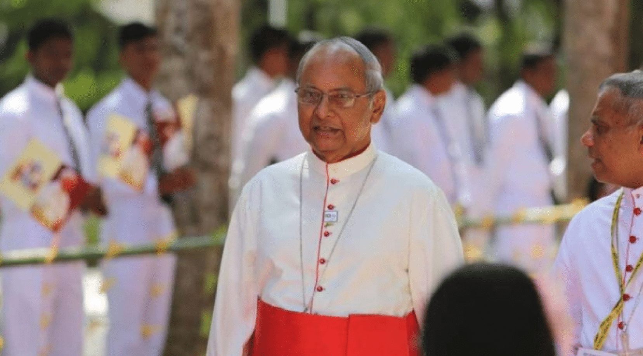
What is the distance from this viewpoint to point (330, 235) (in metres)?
5.50

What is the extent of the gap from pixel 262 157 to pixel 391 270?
624 centimetres

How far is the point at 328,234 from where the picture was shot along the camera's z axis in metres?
5.50

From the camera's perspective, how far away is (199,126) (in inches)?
400

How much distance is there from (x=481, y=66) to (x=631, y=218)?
9362mm

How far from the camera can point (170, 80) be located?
33.2 ft

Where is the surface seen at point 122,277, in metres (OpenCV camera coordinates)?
(-1.23, 0.61, 9.50)

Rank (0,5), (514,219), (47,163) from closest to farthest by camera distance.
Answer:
(47,163)
(514,219)
(0,5)

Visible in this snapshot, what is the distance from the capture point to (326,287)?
17.8ft

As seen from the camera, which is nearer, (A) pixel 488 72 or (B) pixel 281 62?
(B) pixel 281 62

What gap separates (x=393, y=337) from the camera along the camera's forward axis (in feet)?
17.6

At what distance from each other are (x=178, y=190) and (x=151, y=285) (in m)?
0.63

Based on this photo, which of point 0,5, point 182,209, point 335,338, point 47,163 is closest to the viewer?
point 335,338

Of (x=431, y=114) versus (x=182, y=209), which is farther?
(x=431, y=114)

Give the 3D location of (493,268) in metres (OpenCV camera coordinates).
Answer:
(0.35, 0.18, 3.12)

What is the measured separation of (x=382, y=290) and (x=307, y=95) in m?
0.75

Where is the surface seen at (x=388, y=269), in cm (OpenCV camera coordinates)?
(24, 32, 541)

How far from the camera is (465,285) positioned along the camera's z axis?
3105mm

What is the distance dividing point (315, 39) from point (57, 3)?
9.30 meters

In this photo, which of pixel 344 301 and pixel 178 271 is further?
pixel 178 271

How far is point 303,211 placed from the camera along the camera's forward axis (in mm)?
5605

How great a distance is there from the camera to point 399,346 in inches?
213

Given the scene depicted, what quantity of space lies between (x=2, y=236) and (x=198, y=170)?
1.72 m
